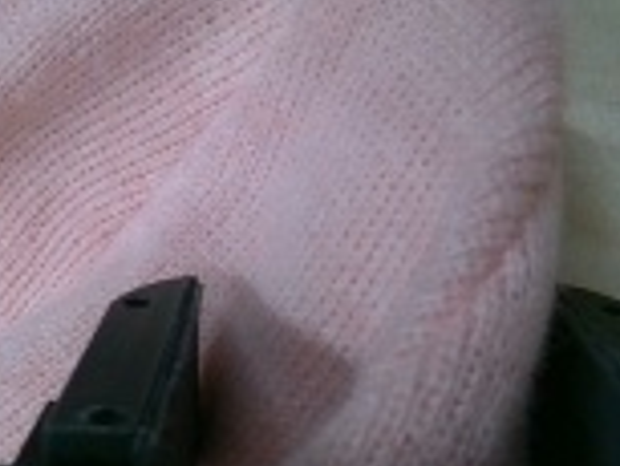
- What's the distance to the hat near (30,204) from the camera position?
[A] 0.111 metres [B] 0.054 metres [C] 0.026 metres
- A
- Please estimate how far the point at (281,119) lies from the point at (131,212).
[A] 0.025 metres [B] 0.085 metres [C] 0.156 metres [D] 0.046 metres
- A
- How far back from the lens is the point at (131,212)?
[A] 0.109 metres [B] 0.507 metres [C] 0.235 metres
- A
